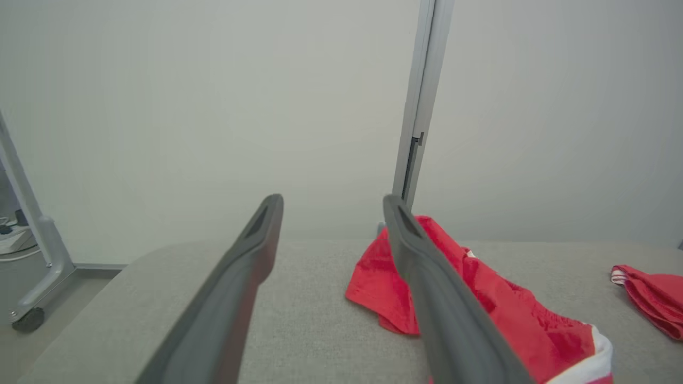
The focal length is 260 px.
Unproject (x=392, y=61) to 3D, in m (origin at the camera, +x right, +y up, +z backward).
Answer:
(0.117, 0.281, -0.593)

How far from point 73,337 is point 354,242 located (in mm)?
397

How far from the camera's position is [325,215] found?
0.753 m

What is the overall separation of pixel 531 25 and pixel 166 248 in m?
0.893

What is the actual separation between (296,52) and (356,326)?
0.549 metres

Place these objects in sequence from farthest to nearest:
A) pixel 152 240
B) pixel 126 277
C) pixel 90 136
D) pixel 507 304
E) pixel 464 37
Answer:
pixel 152 240 → pixel 90 136 → pixel 464 37 → pixel 126 277 → pixel 507 304

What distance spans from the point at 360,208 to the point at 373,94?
312mm

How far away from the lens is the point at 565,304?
1.116 feet

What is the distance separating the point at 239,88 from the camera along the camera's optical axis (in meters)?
0.604

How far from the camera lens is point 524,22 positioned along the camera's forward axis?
565mm

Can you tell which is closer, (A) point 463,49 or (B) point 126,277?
(B) point 126,277

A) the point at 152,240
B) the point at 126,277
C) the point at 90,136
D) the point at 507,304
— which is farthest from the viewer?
the point at 152,240

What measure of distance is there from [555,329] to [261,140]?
24.88 inches

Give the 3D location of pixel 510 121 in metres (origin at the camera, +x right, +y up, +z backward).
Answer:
(0.431, 0.160, -0.658)

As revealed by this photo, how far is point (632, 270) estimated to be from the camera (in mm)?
375

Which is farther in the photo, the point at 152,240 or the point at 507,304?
the point at 152,240

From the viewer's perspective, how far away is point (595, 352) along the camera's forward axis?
0.208 m

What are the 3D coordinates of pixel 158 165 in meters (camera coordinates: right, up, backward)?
(-0.477, 0.048, -0.674)

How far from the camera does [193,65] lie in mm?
580

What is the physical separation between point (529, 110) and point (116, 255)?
1249 millimetres

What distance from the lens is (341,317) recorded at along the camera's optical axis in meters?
0.315

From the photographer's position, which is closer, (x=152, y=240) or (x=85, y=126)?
(x=85, y=126)

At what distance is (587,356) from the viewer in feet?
0.672
